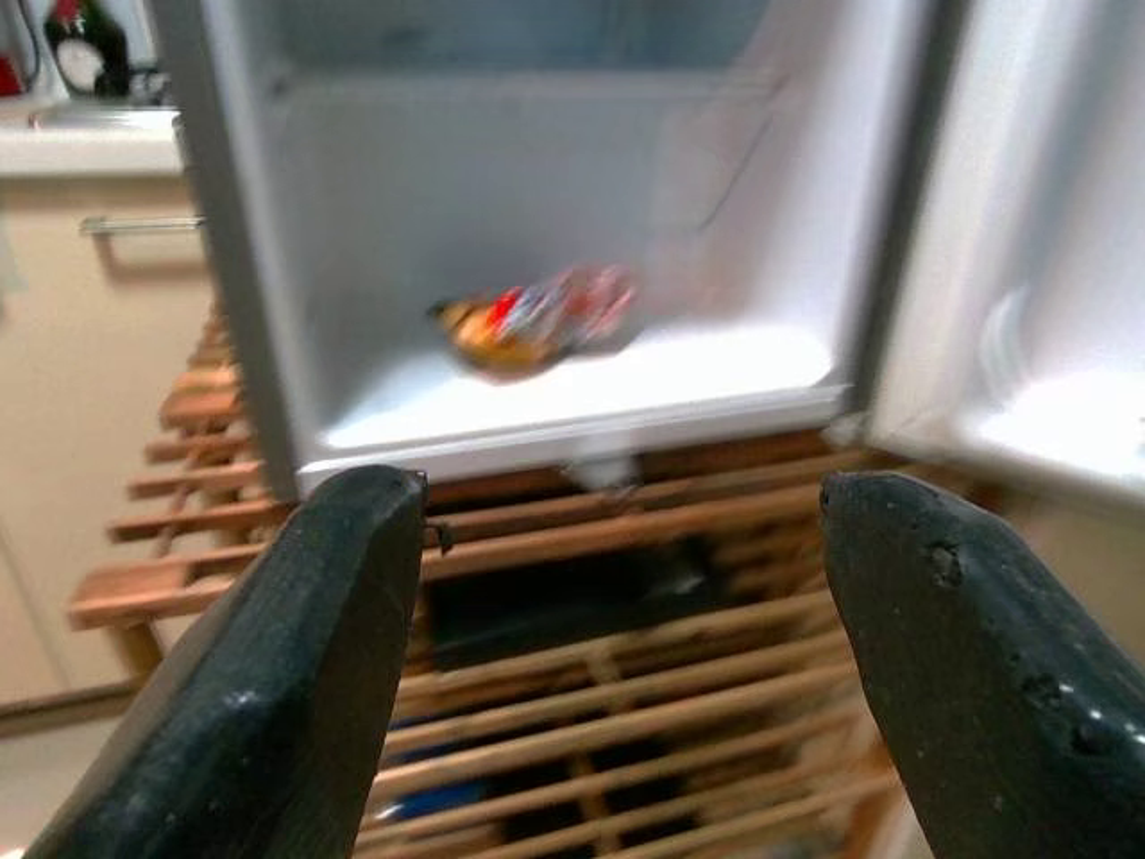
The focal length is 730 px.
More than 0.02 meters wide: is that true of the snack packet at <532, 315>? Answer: Yes.
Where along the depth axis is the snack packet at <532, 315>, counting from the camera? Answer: 47.5 centimeters or so.
